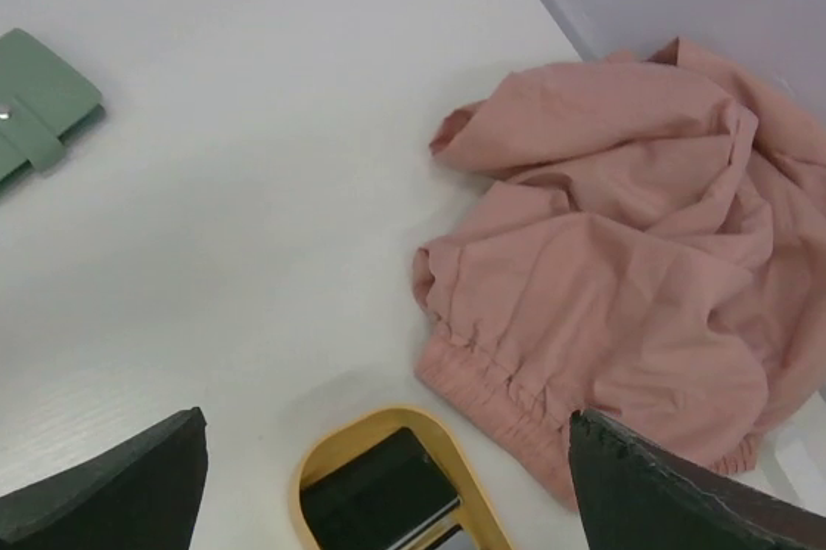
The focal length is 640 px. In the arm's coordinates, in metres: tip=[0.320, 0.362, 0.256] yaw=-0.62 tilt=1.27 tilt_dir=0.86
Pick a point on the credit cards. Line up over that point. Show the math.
Credit cards: at (382, 502)
Going straight down, the gripper lands at: (261, 522)
Offset right in the picture ≈ 0.066 m
Offset up in the picture ≈ 0.012 m
Picture right, in the arm's axes = (cos(yaw), sin(yaw)) = (cos(-0.62), sin(-0.62)) = (0.814, -0.581)
Picture up, in the arm's axes = (-sin(yaw), cos(yaw)) = (0.581, 0.814)
Move = offset right × picture right + offset up × picture up = 0.066 × (0.814, -0.581) + 0.012 × (0.581, 0.814) = (0.061, -0.029) m
Goal = tip + move = (0.320, 0.362) + (0.061, -0.029) = (0.381, 0.333) m
Length of the move = √(0.061² + (-0.029)²) = 0.068 m
Lined up before the move (within 0.02 m)? 0.068 ≥ 0.02, so no
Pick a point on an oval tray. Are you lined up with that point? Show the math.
Oval tray: at (320, 462)
Going straight down, the gripper lands at: (261, 522)
Offset right in the picture ≈ 0.030 m
Offset up in the picture ≈ 0.034 m
Picture right, in the arm's axes = (cos(yaw), sin(yaw)) = (cos(-0.62), sin(-0.62)) = (0.814, -0.581)
Picture up, in the arm's axes = (-sin(yaw), cos(yaw)) = (0.581, 0.814)
Move = offset right × picture right + offset up × picture up = 0.030 × (0.814, -0.581) + 0.034 × (0.581, 0.814) = (0.044, 0.010) m
Goal = tip + move = (0.320, 0.362) + (0.044, 0.010) = (0.364, 0.372) m
Length of the move = √(0.044² + 0.010²) = 0.045 m
Lined up (within 0.02 m)? 0.045 ≥ 0.02, so no
